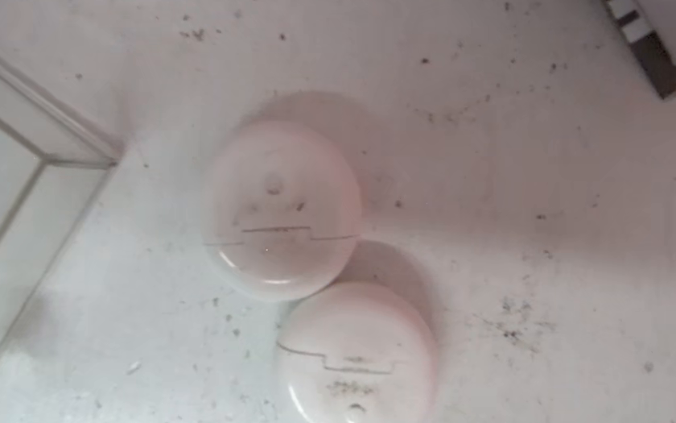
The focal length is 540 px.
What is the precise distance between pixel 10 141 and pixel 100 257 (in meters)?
0.045

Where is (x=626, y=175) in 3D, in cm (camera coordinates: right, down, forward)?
(9.1, -1.1, 17.5)

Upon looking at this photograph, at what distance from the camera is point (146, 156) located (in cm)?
17.1

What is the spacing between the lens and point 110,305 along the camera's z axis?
0.572ft

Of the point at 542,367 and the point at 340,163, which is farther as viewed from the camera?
the point at 542,367

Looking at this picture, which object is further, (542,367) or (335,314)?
(542,367)

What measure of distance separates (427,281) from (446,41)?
0.234ft

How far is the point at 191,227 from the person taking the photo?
17.3 cm

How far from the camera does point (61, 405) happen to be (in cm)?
17.6

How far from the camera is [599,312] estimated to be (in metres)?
0.177

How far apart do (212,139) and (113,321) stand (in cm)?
6.4

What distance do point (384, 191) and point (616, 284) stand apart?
0.079 m

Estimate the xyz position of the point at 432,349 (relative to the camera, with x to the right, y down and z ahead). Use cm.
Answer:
(2.7, 3.8, 16.2)

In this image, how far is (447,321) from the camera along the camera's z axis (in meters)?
0.177

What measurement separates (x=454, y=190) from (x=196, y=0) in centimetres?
9.9

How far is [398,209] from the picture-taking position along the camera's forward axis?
6.86 inches

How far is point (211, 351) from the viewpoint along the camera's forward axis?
6.93 inches

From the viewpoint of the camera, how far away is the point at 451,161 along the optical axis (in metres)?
0.174

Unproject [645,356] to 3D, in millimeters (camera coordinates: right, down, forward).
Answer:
(98, 43, 179)

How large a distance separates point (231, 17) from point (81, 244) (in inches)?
3.29
